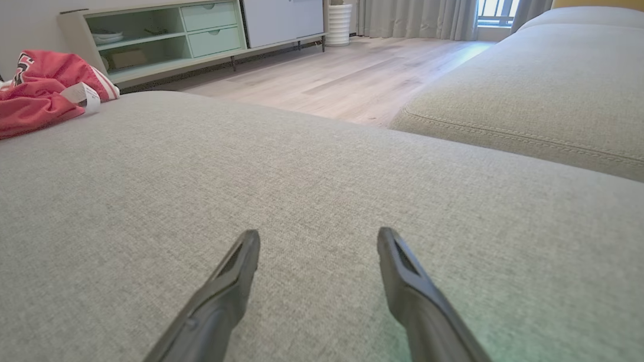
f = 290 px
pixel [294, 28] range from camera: 258.1 cm.
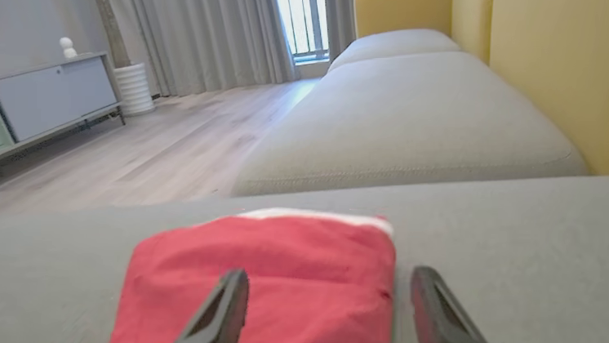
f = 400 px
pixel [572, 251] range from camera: 27.4 cm.
